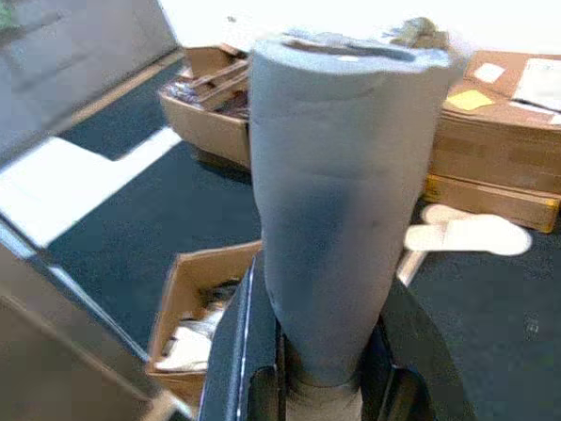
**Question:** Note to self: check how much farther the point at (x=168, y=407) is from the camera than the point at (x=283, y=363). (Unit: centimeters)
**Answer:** approx. 84.8 cm

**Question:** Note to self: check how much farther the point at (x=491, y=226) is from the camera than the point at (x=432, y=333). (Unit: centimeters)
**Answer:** approx. 93.0 cm

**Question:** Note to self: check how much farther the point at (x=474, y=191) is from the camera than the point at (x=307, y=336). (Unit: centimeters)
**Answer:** approx. 95.0 cm

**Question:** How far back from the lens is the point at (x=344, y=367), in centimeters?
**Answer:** approx. 7.3 cm

